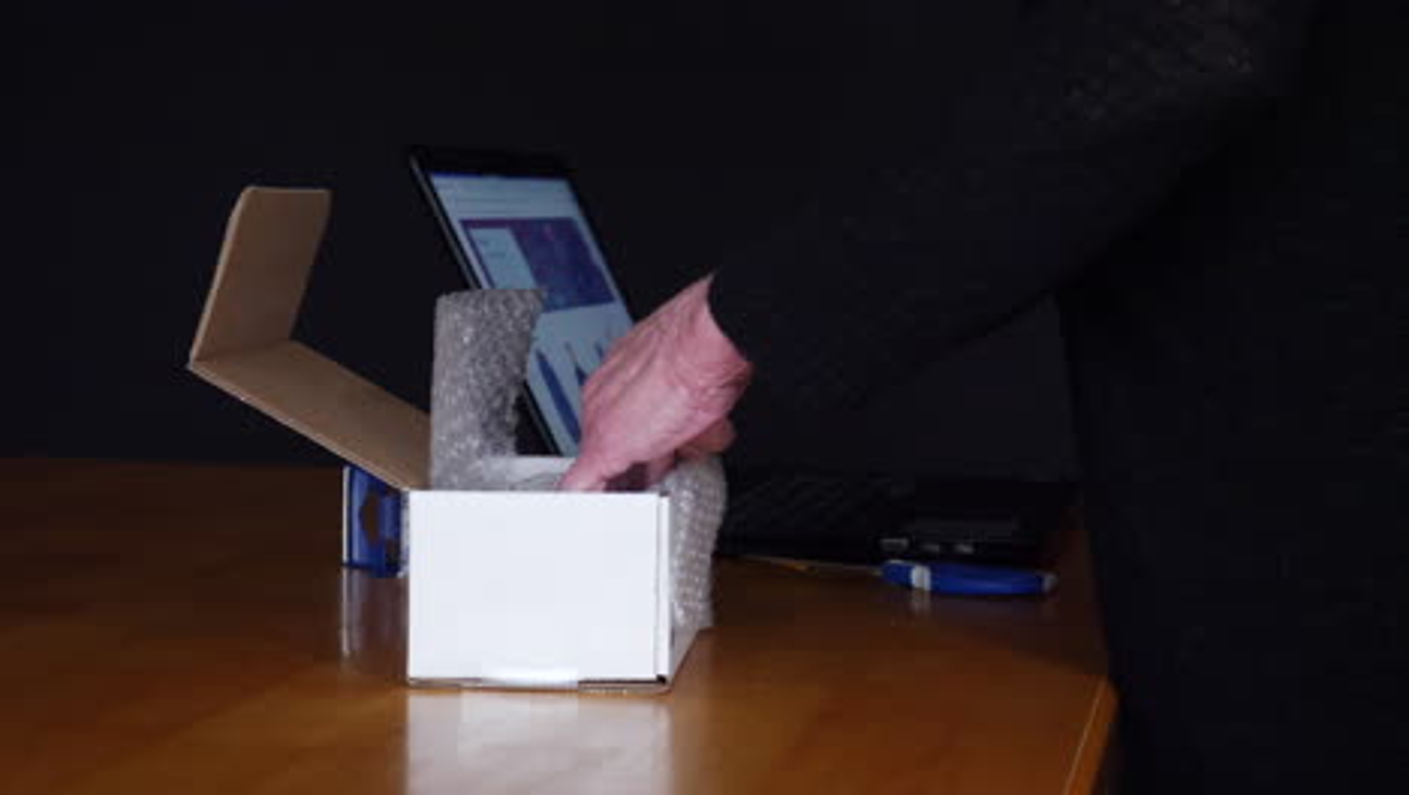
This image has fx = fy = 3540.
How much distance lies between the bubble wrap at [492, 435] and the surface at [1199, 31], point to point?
0.44 m.
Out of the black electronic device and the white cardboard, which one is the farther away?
The black electronic device.
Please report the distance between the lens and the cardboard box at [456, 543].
1.59 m.
